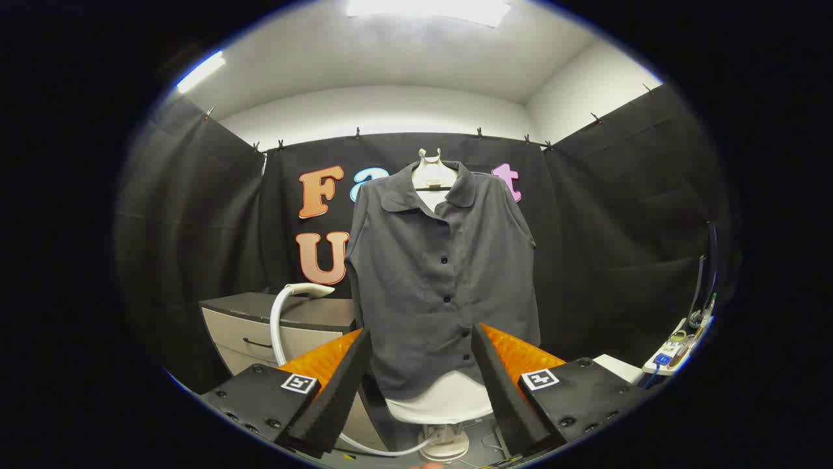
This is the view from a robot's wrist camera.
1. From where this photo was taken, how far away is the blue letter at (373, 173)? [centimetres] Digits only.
114.8
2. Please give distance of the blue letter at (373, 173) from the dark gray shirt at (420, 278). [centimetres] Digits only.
92.0
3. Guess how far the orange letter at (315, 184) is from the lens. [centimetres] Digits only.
109.6
